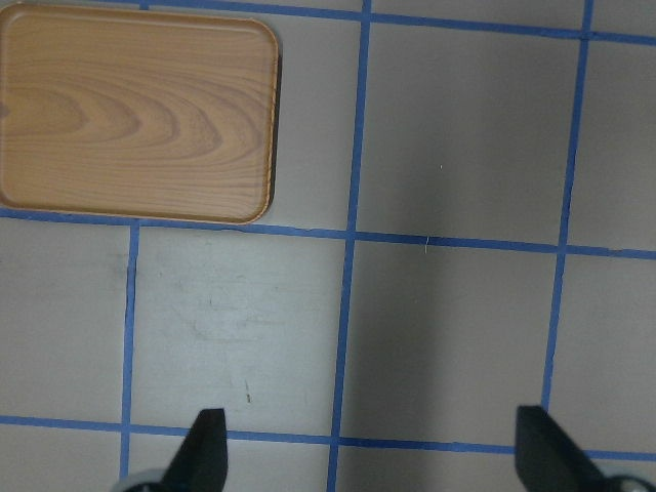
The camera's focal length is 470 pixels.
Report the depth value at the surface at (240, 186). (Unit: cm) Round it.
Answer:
Depth: 53 centimeters.
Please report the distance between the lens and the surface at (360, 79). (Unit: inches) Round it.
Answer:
Depth: 21 inches.
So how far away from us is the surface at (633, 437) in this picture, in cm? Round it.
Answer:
56 centimeters from the camera.
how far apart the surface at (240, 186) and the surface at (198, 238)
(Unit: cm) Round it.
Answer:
Just about 8 centimeters.
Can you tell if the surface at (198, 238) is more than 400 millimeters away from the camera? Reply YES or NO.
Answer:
YES
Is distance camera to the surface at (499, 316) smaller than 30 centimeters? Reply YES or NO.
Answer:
NO
